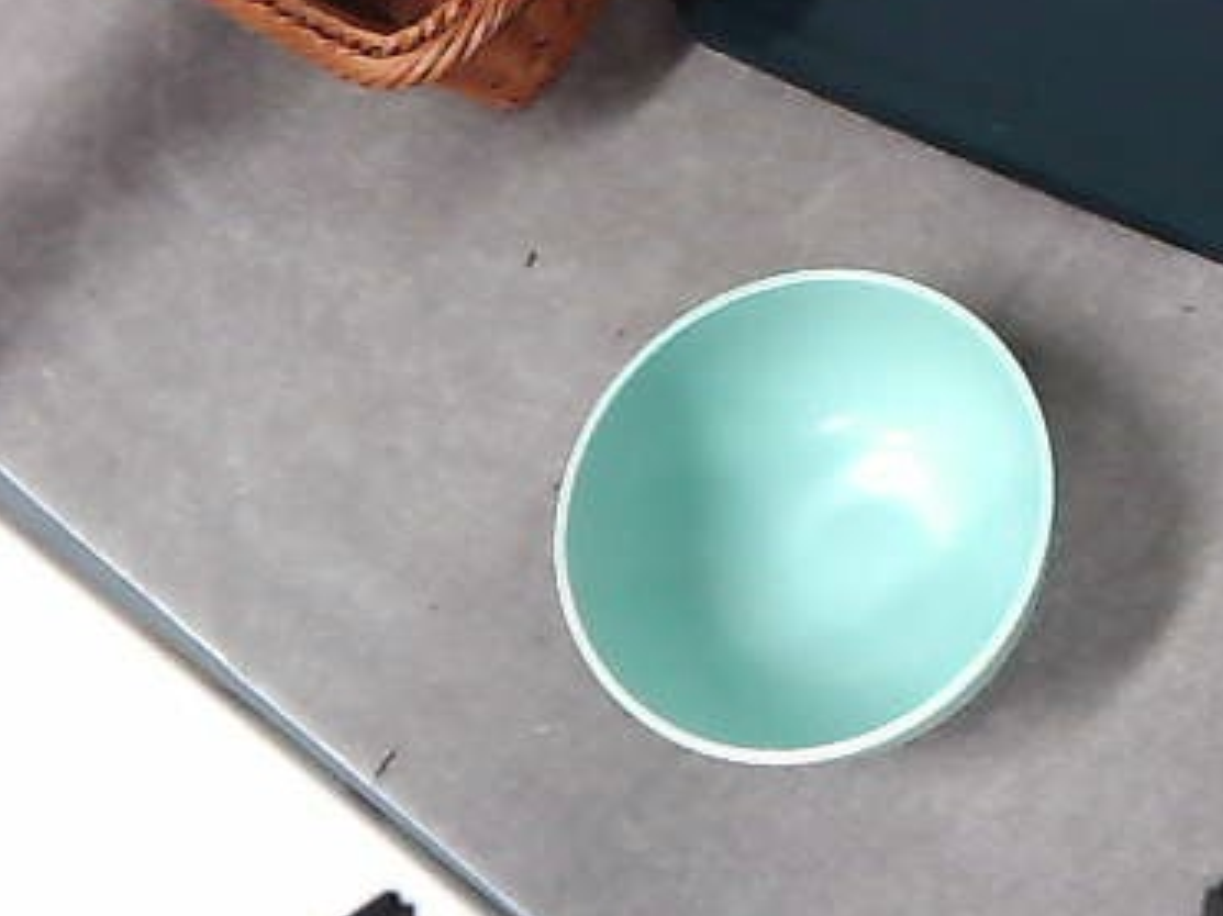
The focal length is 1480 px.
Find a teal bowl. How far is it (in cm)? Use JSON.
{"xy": [805, 492], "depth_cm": 39.5}
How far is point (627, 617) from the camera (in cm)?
35.7
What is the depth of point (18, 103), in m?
0.555
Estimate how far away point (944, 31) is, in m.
0.427
